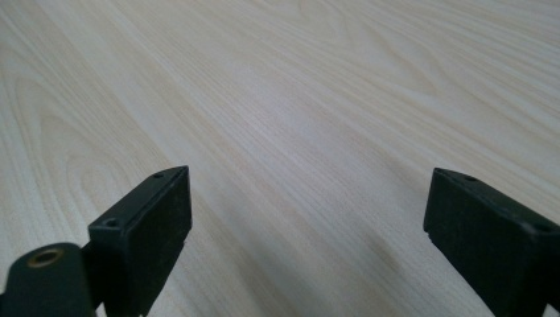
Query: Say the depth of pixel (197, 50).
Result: I'd estimate 182 millimetres.
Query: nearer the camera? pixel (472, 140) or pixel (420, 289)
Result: Pixel (420, 289) is the nearer one.
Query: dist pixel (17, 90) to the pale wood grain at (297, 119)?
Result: About 170 millimetres.
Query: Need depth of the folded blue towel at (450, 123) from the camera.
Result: There isn't a folded blue towel in this view.
